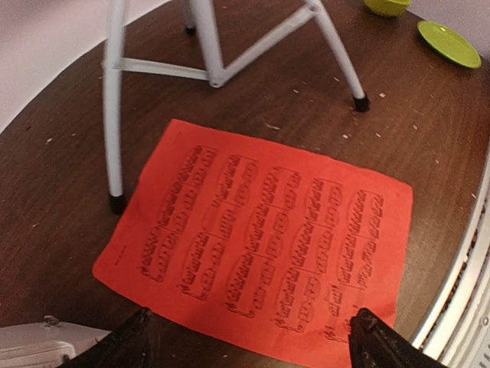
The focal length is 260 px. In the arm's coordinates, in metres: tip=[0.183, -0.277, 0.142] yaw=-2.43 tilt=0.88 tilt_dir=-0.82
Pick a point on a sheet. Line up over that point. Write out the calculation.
Sheet: at (256, 241)
Going straight down, the gripper lands at: (261, 316)
Offset right in the image ≈ -0.005 m
Offset up in the image ≈ 0.069 m
Image right, in the arm's axes = (cos(yaw), sin(yaw)) = (cos(-2.43), sin(-2.43)) = (-0.757, -0.653)
Image up, in the arm's axes = (-sin(yaw), cos(yaw)) = (0.653, -0.757)
Move = offset right · image right + offset up · image up = -0.005 · (-0.757, -0.653) + 0.069 · (0.653, -0.757) = (0.049, -0.049) m
New position = tip + move = (0.183, -0.277) + (0.049, -0.049) = (0.232, -0.326) m
Distance to move = √(0.049² + (-0.049)²) = 0.069 m
Lined up before the move (within 0.02 m)? 0.069 ≥ 0.02, so no
